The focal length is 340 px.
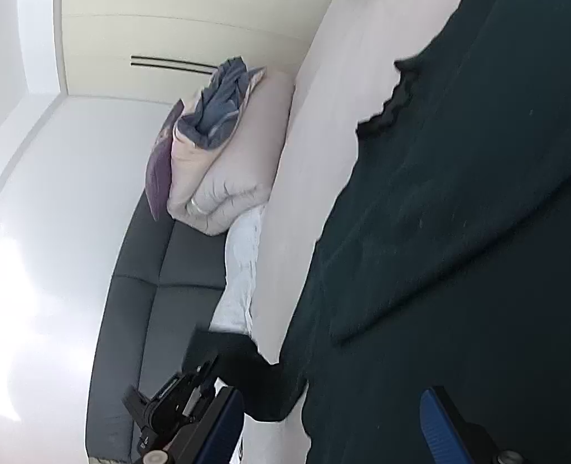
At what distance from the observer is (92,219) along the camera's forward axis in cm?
197.0

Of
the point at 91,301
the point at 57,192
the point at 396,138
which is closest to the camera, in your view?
the point at 396,138

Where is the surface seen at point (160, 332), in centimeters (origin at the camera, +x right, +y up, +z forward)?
(-59.7, -44.2, 148.6)

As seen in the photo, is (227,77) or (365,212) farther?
(227,77)

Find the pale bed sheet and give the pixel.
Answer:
(305, 110)

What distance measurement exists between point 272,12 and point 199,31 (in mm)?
544

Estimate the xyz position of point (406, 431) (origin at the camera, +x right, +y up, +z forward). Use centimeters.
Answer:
(7.1, -11.8, 17.1)

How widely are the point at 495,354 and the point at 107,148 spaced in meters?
2.702

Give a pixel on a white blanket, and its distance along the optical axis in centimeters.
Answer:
(239,271), 134.6 centimeters

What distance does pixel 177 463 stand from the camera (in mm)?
68

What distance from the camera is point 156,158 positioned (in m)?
1.357

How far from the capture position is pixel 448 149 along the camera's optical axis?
7.25 inches

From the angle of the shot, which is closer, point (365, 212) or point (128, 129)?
point (365, 212)

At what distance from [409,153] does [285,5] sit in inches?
92.60

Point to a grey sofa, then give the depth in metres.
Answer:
(144, 317), 1.522 metres

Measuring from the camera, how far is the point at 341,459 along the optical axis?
24.0cm

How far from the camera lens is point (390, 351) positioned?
0.216m

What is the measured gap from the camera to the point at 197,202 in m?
1.508

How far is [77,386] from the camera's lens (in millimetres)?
1448

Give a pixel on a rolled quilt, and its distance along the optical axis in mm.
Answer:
(228, 172), 1306 mm

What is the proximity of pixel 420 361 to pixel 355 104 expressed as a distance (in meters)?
0.399
